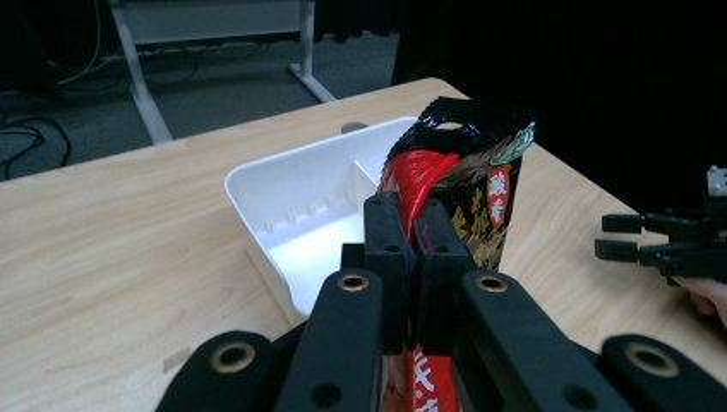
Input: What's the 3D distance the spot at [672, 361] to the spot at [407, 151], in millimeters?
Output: 89 mm
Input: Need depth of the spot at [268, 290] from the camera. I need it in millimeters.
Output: 348 mm
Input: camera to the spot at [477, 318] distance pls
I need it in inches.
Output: 2.6 in
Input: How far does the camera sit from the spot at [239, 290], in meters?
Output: 0.344 m
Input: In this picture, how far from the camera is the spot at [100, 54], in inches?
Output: 64.3 in
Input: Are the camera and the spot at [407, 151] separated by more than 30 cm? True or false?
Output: false
